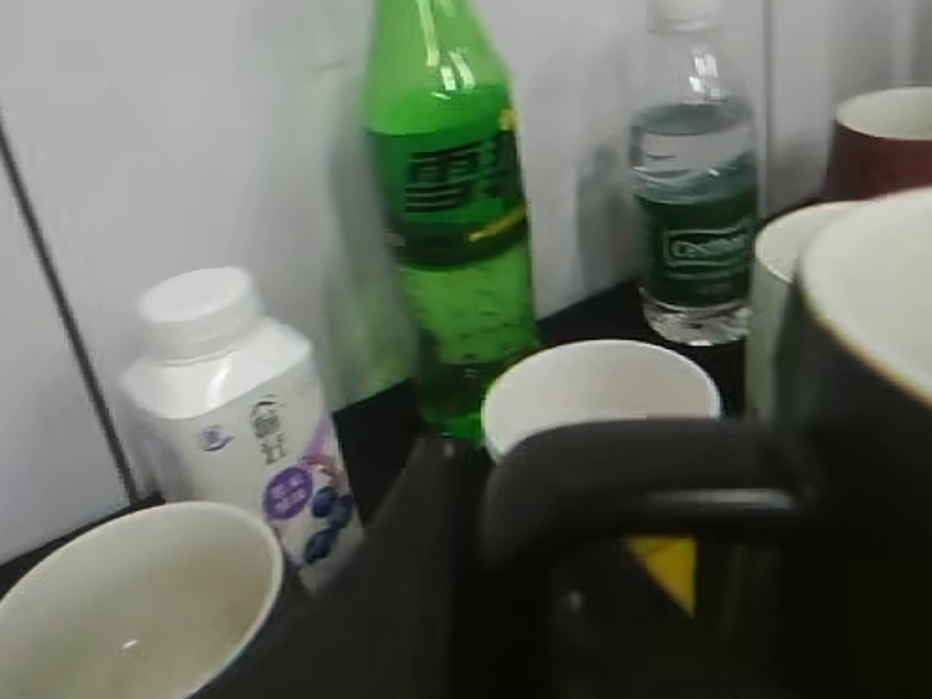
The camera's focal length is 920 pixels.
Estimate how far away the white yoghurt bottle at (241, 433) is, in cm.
30.3
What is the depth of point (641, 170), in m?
0.41
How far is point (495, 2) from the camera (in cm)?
40.5
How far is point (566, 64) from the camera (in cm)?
43.3
